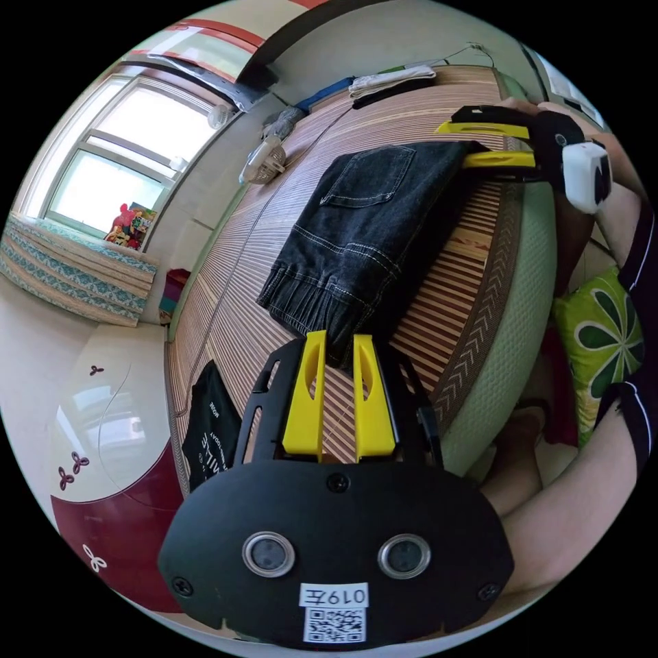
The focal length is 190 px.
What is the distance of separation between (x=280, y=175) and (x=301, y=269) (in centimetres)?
92.7

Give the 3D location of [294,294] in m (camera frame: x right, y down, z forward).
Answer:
(-0.071, -0.068, 0.339)

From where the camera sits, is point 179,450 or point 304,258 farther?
point 179,450

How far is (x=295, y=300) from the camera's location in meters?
0.334

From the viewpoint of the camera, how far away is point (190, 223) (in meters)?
1.450

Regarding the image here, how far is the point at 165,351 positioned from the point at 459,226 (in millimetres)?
2005

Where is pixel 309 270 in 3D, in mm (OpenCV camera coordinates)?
(-44, -111, 333)

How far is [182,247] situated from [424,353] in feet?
7.464

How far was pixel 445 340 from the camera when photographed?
0.780ft

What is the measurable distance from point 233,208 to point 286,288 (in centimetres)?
163.9

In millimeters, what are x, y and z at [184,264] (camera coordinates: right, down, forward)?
(-1563, -707, 1572)

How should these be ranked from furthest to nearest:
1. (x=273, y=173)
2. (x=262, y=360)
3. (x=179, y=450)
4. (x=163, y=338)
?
(x=163, y=338) > (x=273, y=173) > (x=179, y=450) > (x=262, y=360)

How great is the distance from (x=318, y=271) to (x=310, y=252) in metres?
0.051

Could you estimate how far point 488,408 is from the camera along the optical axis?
200mm

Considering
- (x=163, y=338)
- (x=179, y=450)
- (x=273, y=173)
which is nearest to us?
(x=179, y=450)

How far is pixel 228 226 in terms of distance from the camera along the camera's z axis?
1171mm

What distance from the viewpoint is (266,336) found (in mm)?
465

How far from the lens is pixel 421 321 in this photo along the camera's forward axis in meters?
0.263

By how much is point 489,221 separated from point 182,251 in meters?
2.315

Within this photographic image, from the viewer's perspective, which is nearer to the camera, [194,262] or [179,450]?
[179,450]

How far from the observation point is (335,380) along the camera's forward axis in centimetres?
31.7

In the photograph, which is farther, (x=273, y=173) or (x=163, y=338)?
(x=163, y=338)

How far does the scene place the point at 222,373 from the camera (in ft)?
1.981
